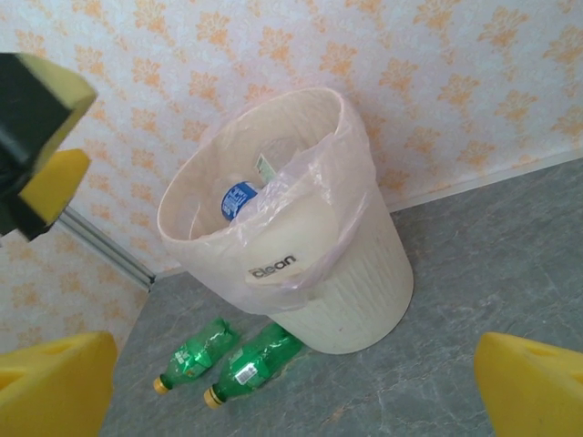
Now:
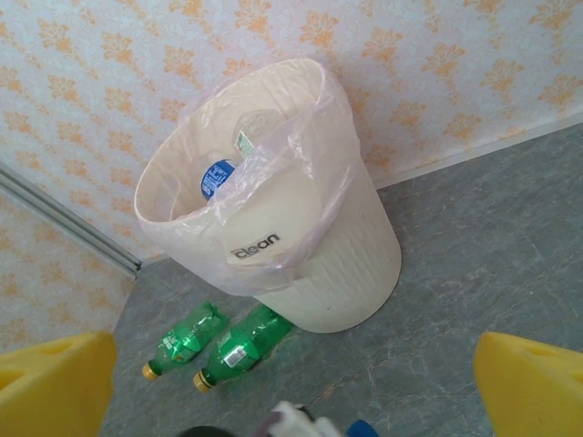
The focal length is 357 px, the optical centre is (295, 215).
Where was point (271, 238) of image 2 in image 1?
[287, 259]
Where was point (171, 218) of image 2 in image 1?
[191, 235]
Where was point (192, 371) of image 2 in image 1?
[203, 387]
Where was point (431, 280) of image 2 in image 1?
[443, 305]
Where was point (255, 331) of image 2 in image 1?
[267, 349]
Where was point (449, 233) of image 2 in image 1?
[461, 259]
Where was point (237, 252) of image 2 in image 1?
[254, 272]
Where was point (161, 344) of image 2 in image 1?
[173, 358]
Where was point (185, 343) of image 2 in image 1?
[196, 358]
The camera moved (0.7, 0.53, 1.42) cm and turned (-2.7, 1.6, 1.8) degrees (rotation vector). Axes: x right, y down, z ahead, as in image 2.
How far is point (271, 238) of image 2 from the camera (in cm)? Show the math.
Same point in image 1: (287, 259)
Lens distortion: small
Without the rotation = (287, 259) rotated by (2.7, -1.6, -1.8) degrees = (278, 242)
Parallax in x = 278 − 271 = 7 px, too small to triangulate
Depth by eye ≈ 34.6 cm
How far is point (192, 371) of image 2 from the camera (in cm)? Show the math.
Same point in image 1: (203, 387)
Lens distortion: small
Without the rotation = (203, 387) rotated by (2.7, -1.6, -1.8) degrees = (200, 371)
Parallax in x = 200 − 192 = 8 px, too small to triangulate
Depth by eye ≈ 60.4 cm
